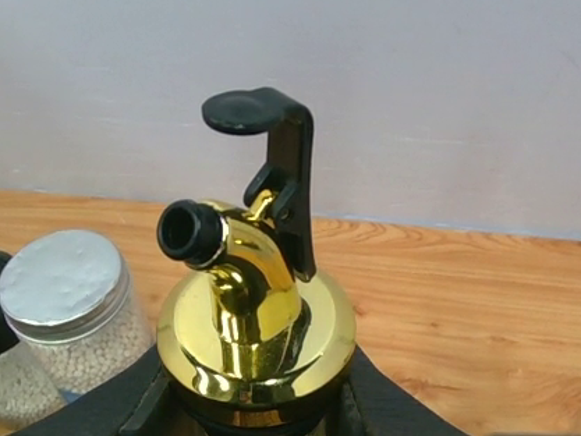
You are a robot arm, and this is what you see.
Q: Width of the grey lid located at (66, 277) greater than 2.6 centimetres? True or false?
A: True.
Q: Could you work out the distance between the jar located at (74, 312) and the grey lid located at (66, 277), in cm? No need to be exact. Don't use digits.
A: Two centimetres.
